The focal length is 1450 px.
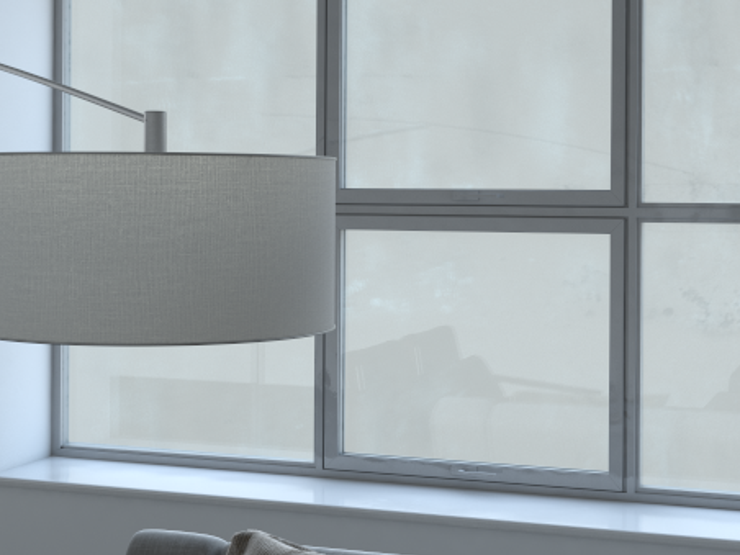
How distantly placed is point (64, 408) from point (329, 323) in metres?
9.69

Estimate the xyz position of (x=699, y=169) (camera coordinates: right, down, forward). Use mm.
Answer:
(4446, -1459, 19493)

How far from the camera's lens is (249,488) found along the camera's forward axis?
4104 mm

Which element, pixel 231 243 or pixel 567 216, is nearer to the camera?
pixel 231 243

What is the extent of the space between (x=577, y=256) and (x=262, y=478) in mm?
14614

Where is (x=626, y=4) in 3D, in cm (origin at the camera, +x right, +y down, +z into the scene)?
(69, -74, 389)

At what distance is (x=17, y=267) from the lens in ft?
5.09

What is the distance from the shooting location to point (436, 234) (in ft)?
60.0

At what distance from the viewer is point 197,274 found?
1.53 metres

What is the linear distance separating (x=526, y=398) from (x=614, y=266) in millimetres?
15088

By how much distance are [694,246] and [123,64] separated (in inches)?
328

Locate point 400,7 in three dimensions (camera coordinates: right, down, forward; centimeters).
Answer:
(39, -344, 1832)

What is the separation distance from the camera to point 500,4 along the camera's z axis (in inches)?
751

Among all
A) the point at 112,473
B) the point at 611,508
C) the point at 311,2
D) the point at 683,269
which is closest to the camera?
the point at 611,508

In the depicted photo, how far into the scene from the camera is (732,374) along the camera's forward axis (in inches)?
785

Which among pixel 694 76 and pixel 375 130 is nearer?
pixel 375 130

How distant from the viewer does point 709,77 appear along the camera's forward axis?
19.7 meters

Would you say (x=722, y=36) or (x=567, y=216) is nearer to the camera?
(x=567, y=216)

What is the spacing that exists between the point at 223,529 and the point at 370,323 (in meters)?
13.8

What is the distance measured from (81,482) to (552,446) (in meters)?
15.2

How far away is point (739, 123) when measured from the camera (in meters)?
19.8

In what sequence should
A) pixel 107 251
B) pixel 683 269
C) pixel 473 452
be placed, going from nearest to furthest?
pixel 107 251
pixel 473 452
pixel 683 269

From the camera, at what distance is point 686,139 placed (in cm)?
1966
